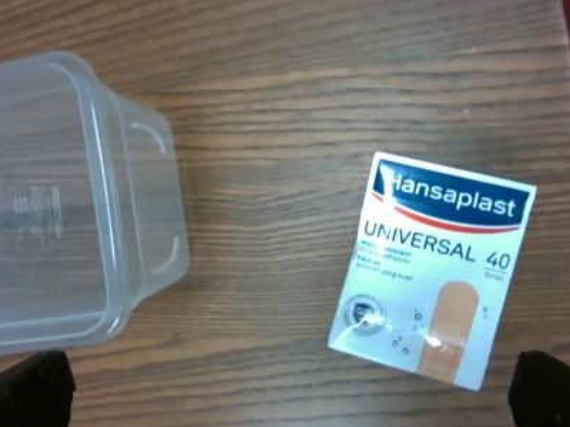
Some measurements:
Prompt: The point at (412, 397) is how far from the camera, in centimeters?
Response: It's roughly 27.2 centimeters from the lens.

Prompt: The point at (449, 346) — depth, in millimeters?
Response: Looks like 230 millimeters.

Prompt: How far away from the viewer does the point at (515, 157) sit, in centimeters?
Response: Around 25.3 centimeters.

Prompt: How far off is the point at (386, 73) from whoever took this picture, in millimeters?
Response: 267 millimeters.

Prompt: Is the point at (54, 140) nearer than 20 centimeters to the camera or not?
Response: no

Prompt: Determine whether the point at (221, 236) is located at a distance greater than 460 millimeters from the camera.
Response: no

